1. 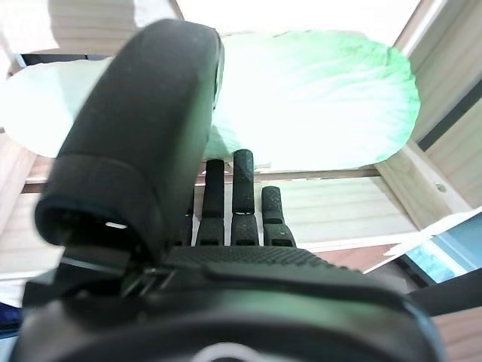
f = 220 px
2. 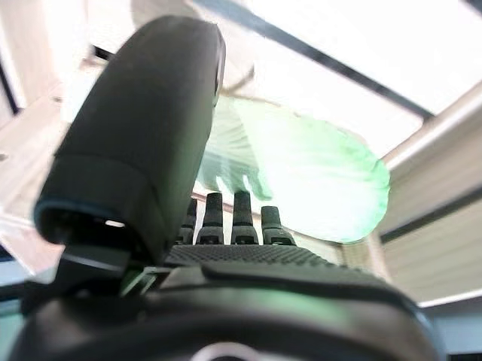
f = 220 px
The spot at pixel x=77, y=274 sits 5.0 cm from the camera.
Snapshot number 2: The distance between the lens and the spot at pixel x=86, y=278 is 5.0 cm.
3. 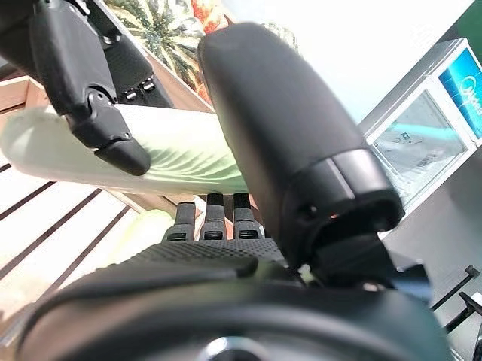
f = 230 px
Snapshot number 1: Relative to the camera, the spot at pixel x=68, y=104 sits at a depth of 12.3 cm.
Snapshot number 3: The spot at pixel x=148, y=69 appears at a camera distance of 21.4 cm.
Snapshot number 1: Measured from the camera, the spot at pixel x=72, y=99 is 12.3 cm away.
